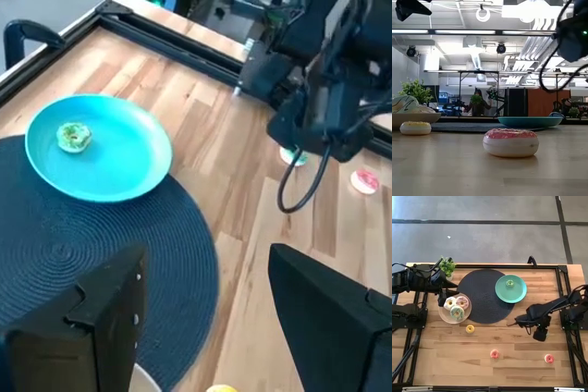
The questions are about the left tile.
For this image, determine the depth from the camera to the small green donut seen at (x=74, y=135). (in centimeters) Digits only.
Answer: 51.0
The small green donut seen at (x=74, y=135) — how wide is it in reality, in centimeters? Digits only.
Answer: 4.8
